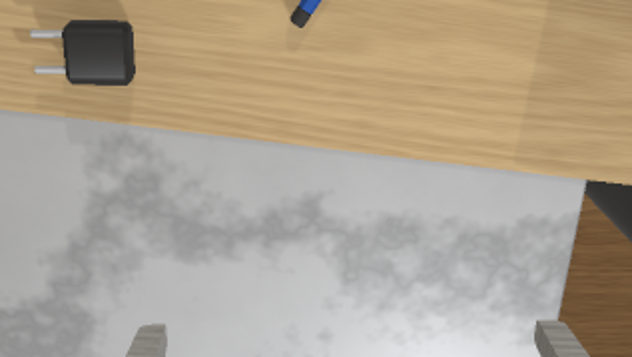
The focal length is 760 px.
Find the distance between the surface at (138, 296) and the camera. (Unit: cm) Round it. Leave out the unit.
47
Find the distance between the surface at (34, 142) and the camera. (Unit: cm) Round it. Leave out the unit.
43
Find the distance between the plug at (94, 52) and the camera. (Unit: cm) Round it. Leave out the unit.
39
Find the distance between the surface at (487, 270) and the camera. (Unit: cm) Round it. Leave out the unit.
48
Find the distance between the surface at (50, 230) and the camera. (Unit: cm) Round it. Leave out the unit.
45
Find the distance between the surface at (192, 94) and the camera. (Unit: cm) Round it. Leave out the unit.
42
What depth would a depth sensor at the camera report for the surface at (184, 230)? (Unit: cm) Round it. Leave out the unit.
45
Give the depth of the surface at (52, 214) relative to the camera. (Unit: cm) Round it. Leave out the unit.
44
